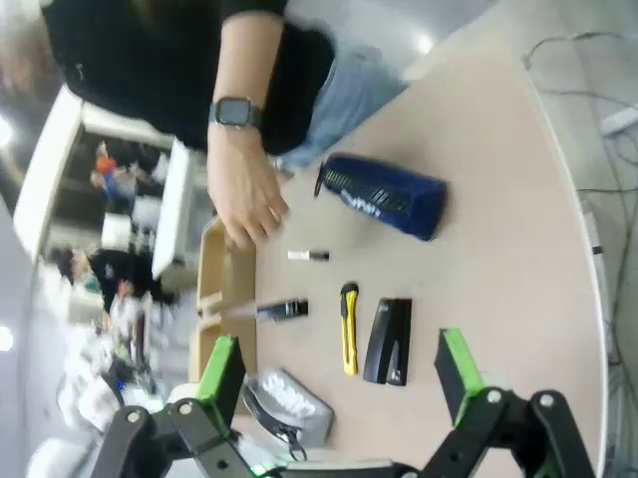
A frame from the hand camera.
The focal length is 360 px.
closer to camera: the black stapler at (389,346) or the yellow utility knife at (351,289)? Answer: The black stapler.
I need the width of the black stapler at (389,346). A rough figure will do. Write numbers in words. Answer: Five centimetres.
